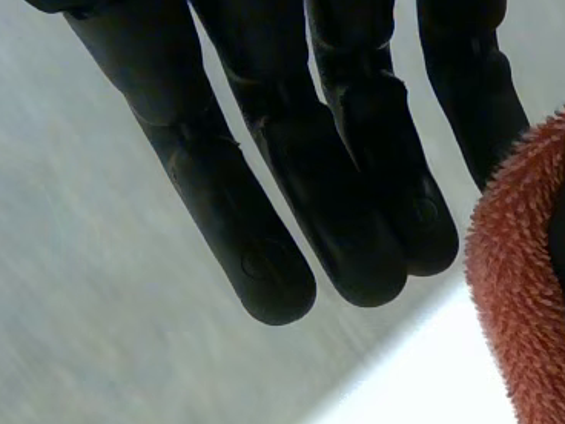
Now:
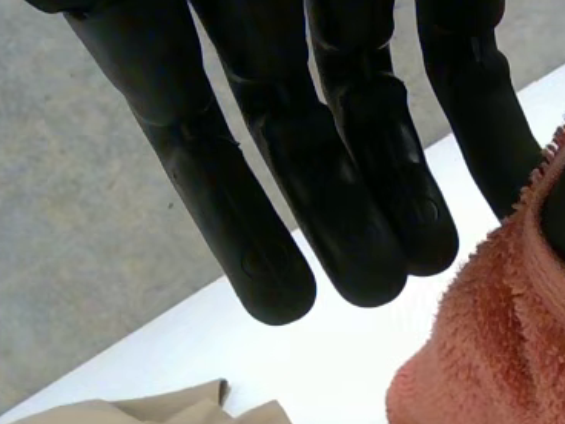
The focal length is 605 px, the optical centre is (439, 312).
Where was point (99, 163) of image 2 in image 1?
[118, 397]
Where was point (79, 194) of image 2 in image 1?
out of view
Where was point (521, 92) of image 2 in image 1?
hidden
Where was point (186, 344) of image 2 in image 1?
out of view
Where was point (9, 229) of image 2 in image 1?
out of view
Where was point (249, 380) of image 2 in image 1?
out of view
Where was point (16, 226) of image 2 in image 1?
out of view
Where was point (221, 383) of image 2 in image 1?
out of view
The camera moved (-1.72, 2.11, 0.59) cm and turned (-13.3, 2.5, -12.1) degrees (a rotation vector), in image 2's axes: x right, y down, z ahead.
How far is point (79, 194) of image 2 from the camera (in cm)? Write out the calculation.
In image 1: out of view, so can't triangulate
Estimated depth ≈ 64.4 cm
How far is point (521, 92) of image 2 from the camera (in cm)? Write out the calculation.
In image 1: hidden, so can't triangulate
Estimated depth ≈ 82.2 cm
